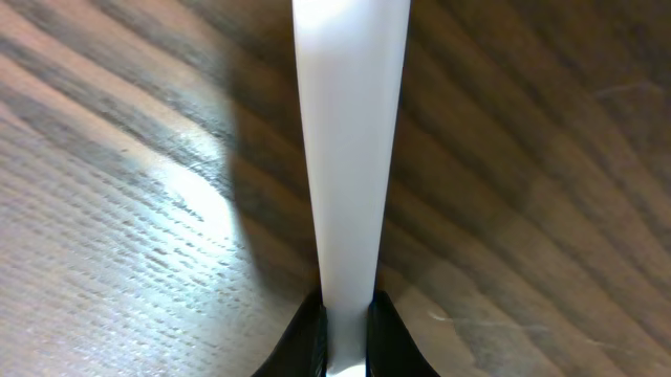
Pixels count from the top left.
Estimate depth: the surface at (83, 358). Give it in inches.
4.2 in.
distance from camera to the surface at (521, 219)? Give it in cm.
9.0 cm.
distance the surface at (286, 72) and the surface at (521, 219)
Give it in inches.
2.8 in.
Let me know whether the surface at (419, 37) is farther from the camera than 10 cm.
No.
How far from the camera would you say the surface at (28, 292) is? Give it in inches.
3.7 in.
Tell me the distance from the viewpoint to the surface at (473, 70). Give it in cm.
7.4 cm.
